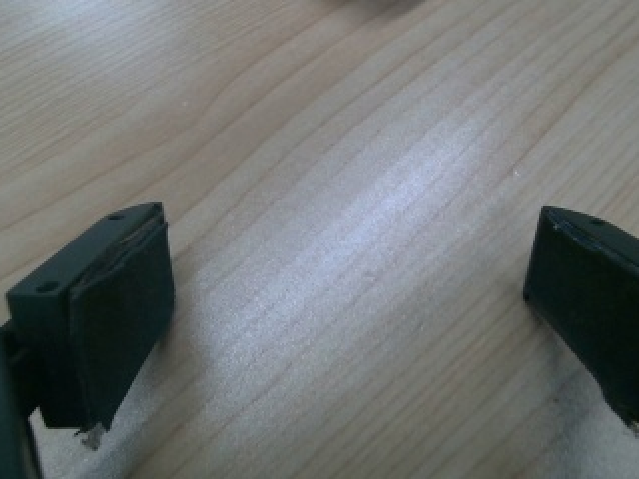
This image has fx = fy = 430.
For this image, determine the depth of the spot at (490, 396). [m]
Maybe 0.093 m.

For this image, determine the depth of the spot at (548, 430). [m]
Maybe 0.090 m.

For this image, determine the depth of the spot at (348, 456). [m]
Maybe 0.087 m.

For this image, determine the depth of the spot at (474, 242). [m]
Maybe 0.108 m.

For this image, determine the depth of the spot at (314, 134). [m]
Maybe 0.120 m.

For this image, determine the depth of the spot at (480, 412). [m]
Maybe 0.092 m.

